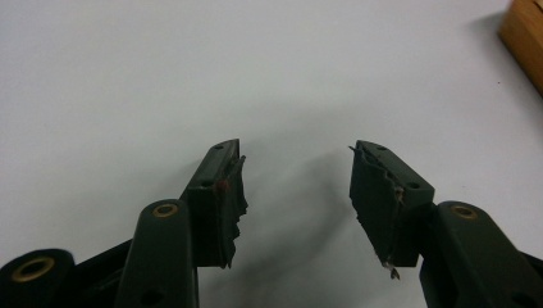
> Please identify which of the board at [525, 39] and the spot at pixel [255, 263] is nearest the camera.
spot at pixel [255, 263]
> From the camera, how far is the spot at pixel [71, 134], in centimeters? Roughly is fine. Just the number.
13
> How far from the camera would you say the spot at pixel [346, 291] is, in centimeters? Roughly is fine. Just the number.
11
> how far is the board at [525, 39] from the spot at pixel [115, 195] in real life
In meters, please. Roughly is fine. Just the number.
0.21
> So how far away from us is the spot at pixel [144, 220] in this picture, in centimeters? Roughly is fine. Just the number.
6
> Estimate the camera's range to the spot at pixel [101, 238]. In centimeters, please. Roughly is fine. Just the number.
11
